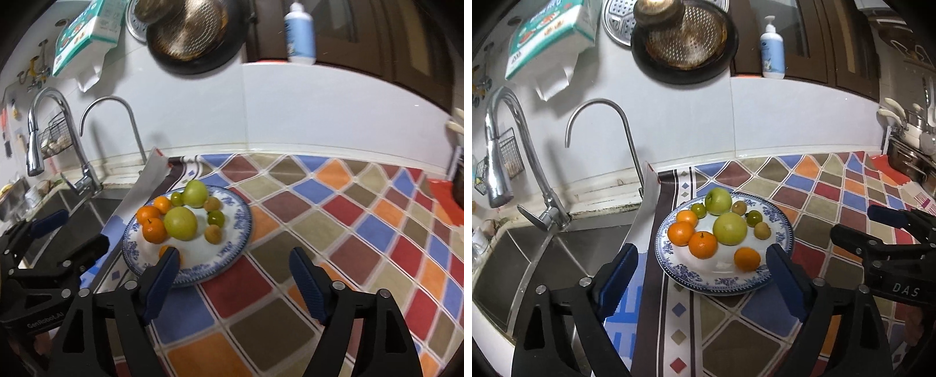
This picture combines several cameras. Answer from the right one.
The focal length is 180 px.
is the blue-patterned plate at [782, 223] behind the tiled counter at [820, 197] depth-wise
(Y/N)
N.
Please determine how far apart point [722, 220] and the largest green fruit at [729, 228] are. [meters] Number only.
0.016
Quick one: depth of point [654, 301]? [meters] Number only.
0.200
